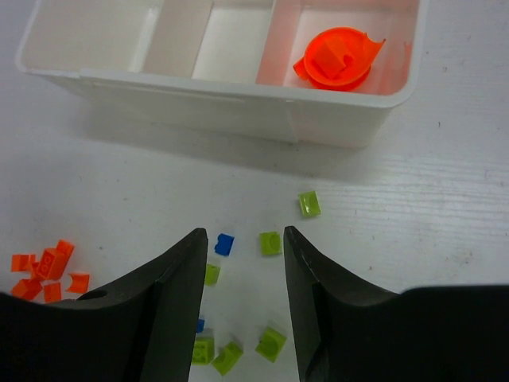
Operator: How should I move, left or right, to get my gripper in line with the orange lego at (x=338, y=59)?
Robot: right
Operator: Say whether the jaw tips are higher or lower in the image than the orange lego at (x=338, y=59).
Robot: lower
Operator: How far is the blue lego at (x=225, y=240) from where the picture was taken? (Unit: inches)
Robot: 9.7 inches
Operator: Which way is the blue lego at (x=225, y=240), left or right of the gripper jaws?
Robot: left
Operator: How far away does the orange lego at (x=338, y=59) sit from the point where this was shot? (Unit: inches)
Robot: 8.4 inches
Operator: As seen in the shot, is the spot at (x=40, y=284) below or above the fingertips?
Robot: below
